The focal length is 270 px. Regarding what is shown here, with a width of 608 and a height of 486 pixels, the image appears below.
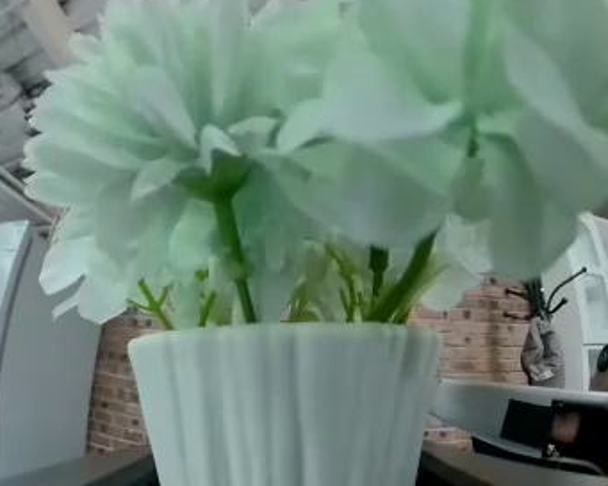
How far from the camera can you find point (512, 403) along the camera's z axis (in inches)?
3.93

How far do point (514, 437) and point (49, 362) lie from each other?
1.219 metres

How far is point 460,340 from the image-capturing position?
3.463 feet

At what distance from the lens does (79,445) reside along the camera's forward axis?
2.314 ft

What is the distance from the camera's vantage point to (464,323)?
3.594 feet

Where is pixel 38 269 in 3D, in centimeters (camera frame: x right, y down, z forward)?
(-90.5, 3.6, 68.6)

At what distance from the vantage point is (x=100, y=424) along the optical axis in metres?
0.831

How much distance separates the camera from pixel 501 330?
108.4cm

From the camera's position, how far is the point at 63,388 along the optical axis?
27.81 inches

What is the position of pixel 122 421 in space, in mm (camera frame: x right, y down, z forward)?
(-805, 744, 850)

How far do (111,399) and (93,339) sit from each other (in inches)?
11.54

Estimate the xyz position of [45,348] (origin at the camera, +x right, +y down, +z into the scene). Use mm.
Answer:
(-925, 320, 665)

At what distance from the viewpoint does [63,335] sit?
0.762 meters

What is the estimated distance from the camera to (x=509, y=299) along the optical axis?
45.57 inches
